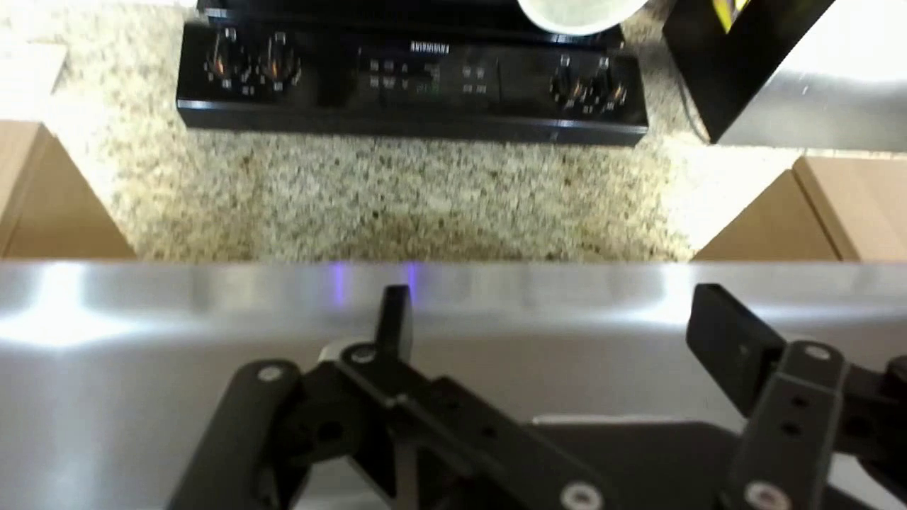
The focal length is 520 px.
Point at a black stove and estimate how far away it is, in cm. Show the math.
Pixel: (395, 68)
Endpoints: (181, 57), (640, 76)
Size in the image = sqrt((640 - 181)^2 + (76 - 57)^2) = 459 px
Real size: about 77.6 cm
Depth = focal length * real size / size in the image = 520 * 77.6 / 459 = 87.9 cm
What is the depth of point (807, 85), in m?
0.867
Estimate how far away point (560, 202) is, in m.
0.920
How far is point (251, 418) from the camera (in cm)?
9.5
